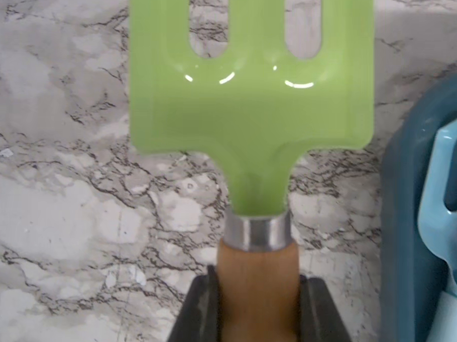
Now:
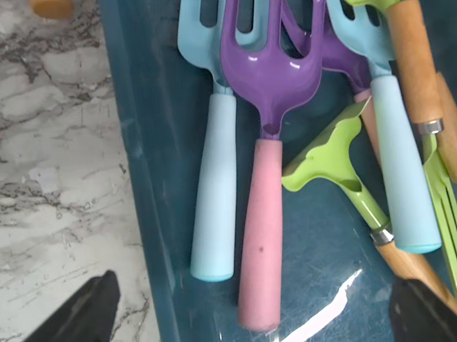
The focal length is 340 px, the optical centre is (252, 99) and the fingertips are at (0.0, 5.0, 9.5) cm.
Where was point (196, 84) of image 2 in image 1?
[430, 266]
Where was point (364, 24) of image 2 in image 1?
out of view
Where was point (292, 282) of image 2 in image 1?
out of view
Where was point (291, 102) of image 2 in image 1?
out of view
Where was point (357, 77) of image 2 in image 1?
out of view
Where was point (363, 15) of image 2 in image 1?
out of view
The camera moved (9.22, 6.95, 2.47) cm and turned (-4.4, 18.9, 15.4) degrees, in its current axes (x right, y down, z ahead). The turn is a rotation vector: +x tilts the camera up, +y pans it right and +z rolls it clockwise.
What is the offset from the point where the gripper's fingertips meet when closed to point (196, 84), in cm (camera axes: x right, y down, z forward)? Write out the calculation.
Match in image 1: (430, 266)
Lens distortion: small
With the camera's turn undone = (430, 266) rotated by (4.4, -18.9, -15.4) degrees = (331, 186)
Disparity in x = 331 − 196 = 135 px
Pixels from centre = 331 − 252 = 79 px
Depth = (focal length × move right − pixels from centre × move ahead) ÷ disparity = (340 × 9.22 − 79 × 2.47) ÷ 135 = (3134.8 − 195.13) ÷ 135 = 2939.67 ÷ 135 = 21.8 cm
Right of the camera = (x − centre x) × depth ÷ focal length = (196 − 252) × 21.8 ÷ 340 = -3.6 cm
Down from the camera = (y − centre y) × depth ÷ focal length = (84 − 99) × 21.8 ÷ 340 = -1.0 cm
From the fingertips = (right, down, depth) − fingertips = (-3.6, -1.0, 21.8) − (0.0, 5.0, 9.5) = (-3.6, -6.0, 12.3) cm
Between the fingers? no
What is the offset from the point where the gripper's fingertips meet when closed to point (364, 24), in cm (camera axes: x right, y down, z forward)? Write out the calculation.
Match in image 1: out of view, so can't triangulate
Estimated depth ≈ 24.7 cm
Right of the camera ≈ 8.2 cm
Down from the camera ≈ -5.1 cm
From the fingertips = (right, down, depth) − fingertips = (8.2, -5.1, 24.7) − (0.0, 5.0, 9.5) = (8.2, -10.1, 15.2) cm
Between the fingers? no
